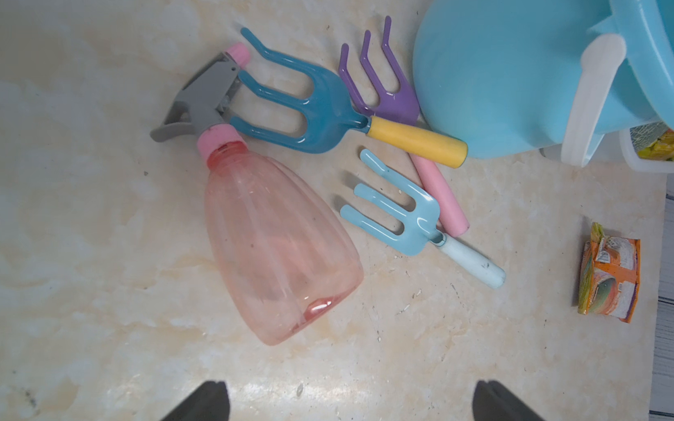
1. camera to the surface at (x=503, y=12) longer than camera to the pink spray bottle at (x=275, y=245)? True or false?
true
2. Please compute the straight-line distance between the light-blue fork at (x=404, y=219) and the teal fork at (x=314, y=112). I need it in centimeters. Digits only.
12.6
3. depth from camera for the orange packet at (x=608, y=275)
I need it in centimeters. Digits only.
39.3
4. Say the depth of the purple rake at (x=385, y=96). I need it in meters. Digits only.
0.278
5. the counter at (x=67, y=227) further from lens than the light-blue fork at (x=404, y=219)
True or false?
false
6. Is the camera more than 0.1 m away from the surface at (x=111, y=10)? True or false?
true
